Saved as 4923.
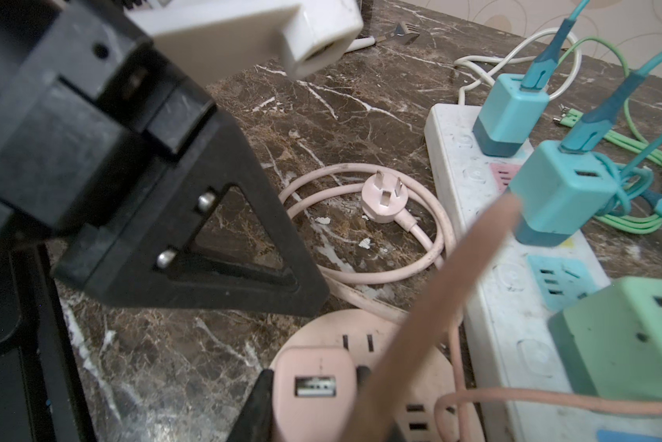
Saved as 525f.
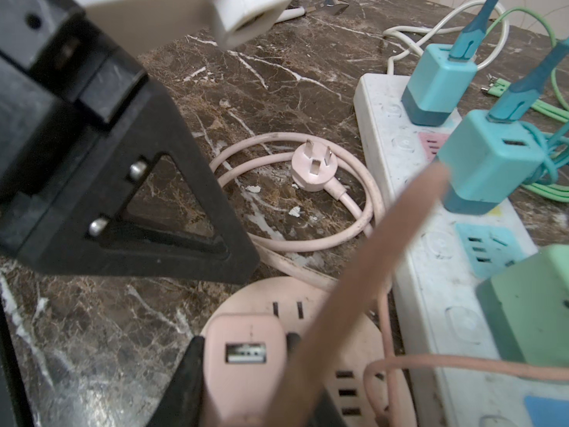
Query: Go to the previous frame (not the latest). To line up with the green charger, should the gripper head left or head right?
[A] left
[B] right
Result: B
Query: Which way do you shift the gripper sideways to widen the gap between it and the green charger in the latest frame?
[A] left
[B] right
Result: A
